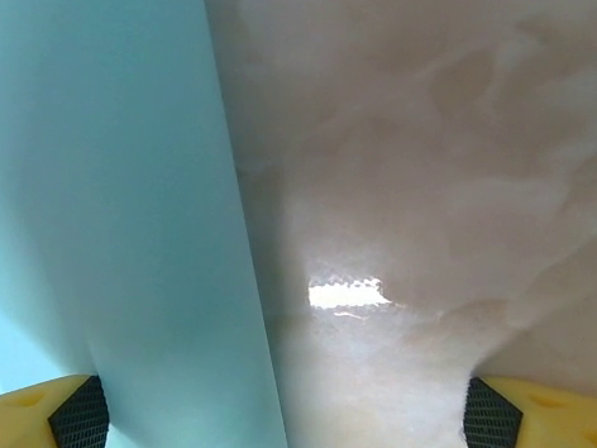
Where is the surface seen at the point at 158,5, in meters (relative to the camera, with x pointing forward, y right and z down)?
(0.073, -0.021, -0.033)

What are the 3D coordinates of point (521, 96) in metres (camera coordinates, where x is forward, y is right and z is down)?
(0.070, 0.031, -0.018)

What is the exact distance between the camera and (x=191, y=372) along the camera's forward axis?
0.094 m

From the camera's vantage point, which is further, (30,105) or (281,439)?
(281,439)

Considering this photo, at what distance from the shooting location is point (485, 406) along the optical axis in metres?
0.087

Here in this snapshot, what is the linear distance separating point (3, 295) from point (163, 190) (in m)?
0.054

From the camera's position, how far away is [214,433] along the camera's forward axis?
9.9cm

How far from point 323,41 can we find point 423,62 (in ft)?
0.049

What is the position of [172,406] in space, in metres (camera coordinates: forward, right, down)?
(0.096, -0.024, 0.035)

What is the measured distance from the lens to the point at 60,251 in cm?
9.1

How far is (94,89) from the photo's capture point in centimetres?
7.6

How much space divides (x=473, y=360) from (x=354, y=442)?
33mm

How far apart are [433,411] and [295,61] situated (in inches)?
2.75

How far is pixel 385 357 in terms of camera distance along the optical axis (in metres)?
0.095

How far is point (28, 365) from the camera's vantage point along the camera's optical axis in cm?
11.3

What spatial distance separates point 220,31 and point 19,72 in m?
0.034

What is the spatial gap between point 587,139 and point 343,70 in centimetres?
3.6

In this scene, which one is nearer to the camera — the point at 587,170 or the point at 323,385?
the point at 587,170

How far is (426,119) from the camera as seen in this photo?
7.5 cm

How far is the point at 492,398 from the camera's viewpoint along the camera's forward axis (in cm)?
8.4

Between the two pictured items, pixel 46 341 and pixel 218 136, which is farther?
pixel 46 341
